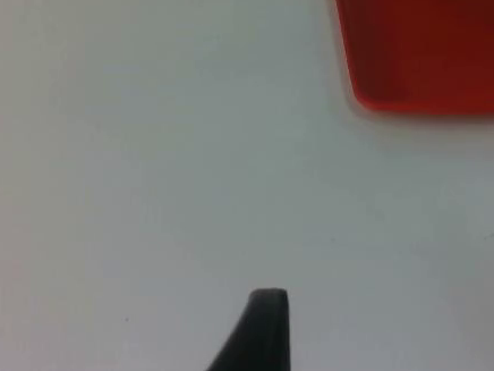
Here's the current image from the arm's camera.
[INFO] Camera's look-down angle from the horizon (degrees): 53
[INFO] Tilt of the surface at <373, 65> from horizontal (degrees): 15
